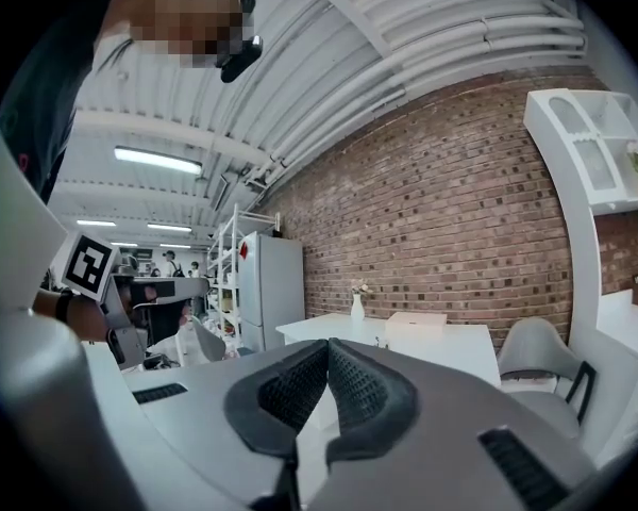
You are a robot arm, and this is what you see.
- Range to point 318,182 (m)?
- 1.87 m.
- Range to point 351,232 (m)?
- 1.45 m.
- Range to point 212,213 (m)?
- 4.07 m.
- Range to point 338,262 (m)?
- 1.54 m.
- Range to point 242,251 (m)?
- 1.60 m.
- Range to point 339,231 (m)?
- 1.56 m.
